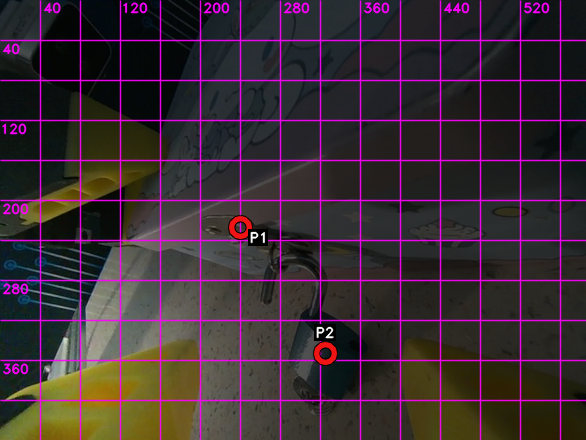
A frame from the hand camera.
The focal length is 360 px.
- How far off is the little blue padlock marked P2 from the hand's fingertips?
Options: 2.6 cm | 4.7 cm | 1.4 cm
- 2.6 cm
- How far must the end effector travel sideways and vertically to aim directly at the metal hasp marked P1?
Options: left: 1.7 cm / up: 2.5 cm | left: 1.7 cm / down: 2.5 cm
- left: 1.7 cm / up: 2.5 cm
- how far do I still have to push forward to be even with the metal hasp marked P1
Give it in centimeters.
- 2.4 cm
